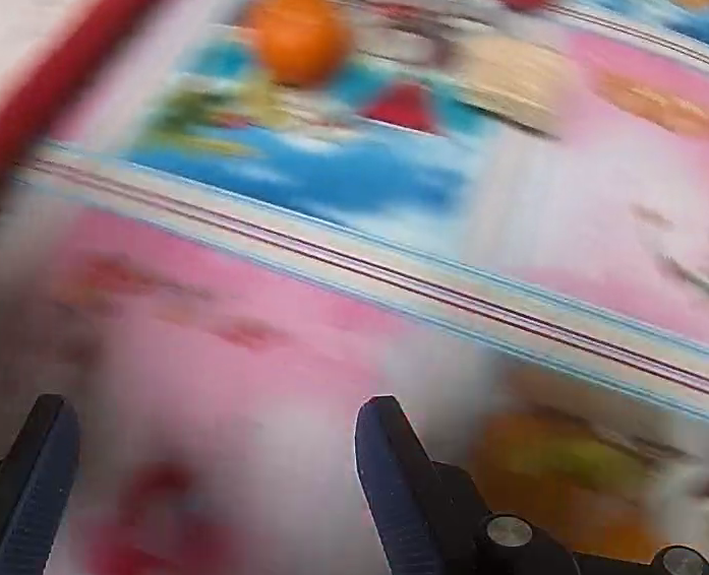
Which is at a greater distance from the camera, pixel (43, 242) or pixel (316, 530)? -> Pixel (43, 242)
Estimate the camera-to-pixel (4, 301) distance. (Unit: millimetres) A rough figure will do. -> 183 mm
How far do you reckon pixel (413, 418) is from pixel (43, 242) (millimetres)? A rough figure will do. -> 135 mm
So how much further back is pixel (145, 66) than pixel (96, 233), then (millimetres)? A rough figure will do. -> 40 mm
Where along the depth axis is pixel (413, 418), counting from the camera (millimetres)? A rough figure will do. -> 164 mm
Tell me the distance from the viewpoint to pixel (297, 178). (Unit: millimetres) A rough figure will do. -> 204 mm
